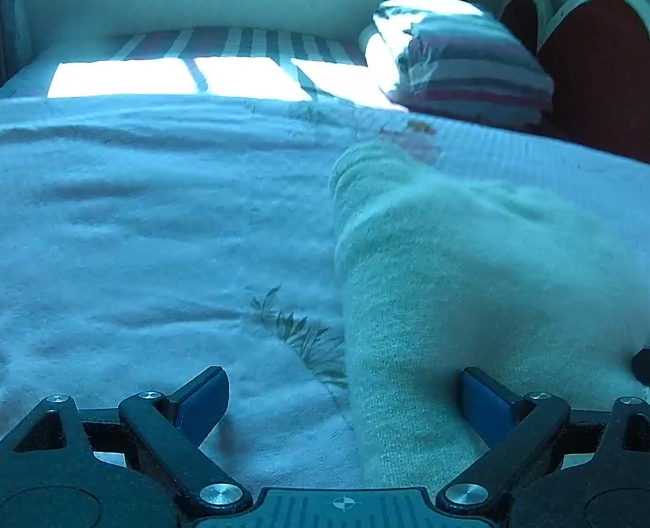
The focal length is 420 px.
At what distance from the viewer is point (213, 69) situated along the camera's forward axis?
1.17 meters

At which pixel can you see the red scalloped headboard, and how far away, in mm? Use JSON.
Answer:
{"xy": [607, 55], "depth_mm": 987}

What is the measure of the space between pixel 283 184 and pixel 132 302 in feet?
0.41

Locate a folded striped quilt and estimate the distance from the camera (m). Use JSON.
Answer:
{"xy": [462, 55], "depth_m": 1.045}

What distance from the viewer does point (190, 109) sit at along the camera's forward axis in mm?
313

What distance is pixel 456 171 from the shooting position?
0.32m

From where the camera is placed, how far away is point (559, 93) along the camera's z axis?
1.24 meters

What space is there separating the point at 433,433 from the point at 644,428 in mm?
76

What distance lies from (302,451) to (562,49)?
5.249 ft

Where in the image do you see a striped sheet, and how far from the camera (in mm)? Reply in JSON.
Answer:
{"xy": [232, 42], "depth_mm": 1406}

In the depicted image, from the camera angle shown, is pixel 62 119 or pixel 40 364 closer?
pixel 40 364

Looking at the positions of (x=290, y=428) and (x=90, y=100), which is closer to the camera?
(x=290, y=428)

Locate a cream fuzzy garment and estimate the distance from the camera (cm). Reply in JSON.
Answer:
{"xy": [484, 267], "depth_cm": 17.3}

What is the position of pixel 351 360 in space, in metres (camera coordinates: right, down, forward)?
(0.010, 0.037, 0.157)

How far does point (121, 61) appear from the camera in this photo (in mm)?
1181

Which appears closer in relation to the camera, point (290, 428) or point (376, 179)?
point (290, 428)

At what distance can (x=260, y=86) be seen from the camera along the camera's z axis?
3.626 ft

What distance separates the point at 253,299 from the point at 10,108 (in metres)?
0.32

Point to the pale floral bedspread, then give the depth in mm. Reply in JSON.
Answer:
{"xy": [92, 221], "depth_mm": 213}

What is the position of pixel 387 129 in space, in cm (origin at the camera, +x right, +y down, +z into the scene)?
(5.4, -11.7, 34.9)

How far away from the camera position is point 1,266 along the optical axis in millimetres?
176

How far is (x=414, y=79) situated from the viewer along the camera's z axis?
3.600 ft
